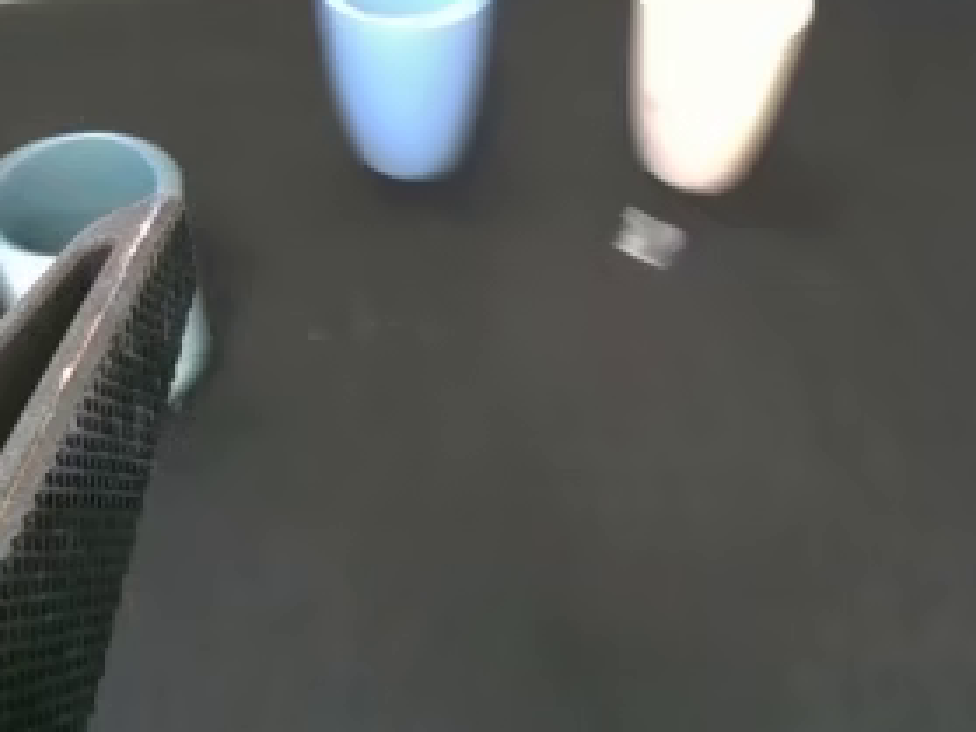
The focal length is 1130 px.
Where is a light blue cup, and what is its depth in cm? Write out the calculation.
Pixel: (428, 33)
Edge pixels: (327, 61), (484, 61)
Apparent size = 484 - 327 = 157 px
True size ~ 7.4 cm
Distance = focal length * true size / apparent size = 1130 * 7.4 / 157 = 53.3 cm
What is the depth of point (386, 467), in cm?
45.7
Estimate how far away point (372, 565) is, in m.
0.425
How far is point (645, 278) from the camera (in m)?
0.535
